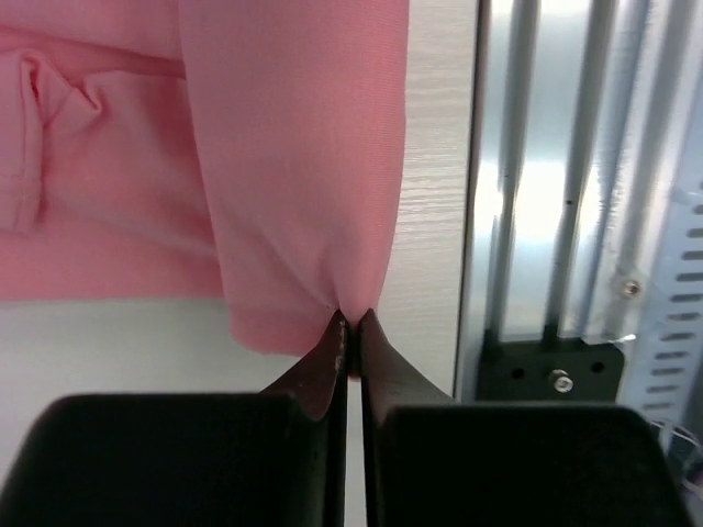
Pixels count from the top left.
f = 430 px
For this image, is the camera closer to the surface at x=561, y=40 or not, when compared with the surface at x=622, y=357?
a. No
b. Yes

b

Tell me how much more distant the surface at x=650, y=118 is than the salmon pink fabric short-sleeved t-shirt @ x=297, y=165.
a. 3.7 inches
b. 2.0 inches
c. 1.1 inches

c

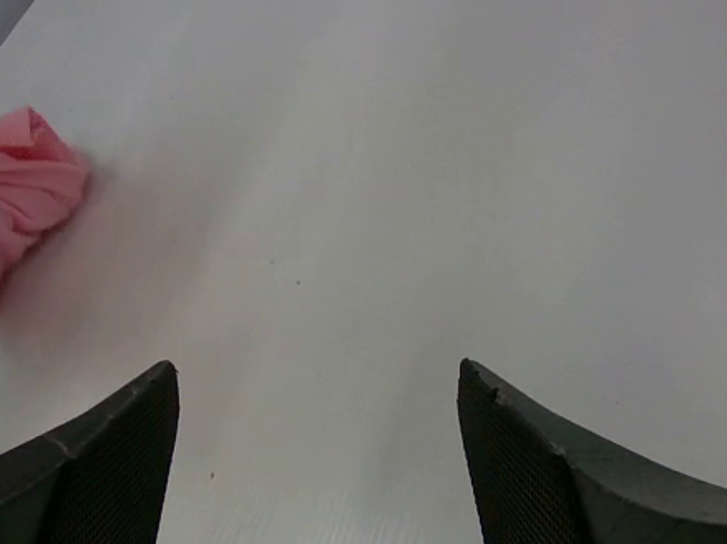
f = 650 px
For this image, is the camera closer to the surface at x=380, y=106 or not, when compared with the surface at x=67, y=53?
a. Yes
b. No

a

